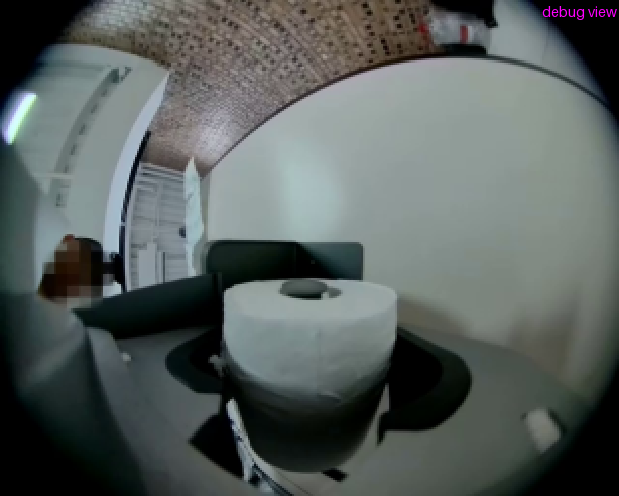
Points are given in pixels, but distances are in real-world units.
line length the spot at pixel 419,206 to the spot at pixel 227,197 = 34.7 centimeters
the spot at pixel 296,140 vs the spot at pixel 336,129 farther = the spot at pixel 296,140
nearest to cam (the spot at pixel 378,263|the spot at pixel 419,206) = the spot at pixel 419,206
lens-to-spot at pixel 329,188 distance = 14.8 centimeters
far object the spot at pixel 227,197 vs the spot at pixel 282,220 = the spot at pixel 227,197
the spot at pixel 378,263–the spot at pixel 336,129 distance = 15.3 centimeters
